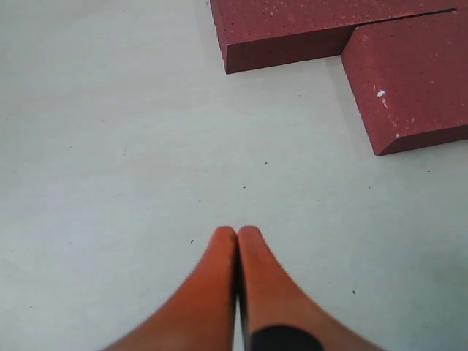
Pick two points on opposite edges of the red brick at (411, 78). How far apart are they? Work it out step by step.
True size ≈ 12.5 cm
Edges: (402, 20), (422, 146)
Size in the image = √((422 − 402)² + (146 − 20)²) = 128 px
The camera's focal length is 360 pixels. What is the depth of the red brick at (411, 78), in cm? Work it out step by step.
Distance = focal length × true size / size in the image = 360 × 12.5 / 128 = 35.2 cm
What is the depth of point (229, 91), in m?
0.383
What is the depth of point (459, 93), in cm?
33.0
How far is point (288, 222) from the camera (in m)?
0.341
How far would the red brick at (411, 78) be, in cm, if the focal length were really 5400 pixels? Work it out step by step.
Distance = focal length × true size / size in the image = 5400 × 12.5 / 128 = 527.3 cm
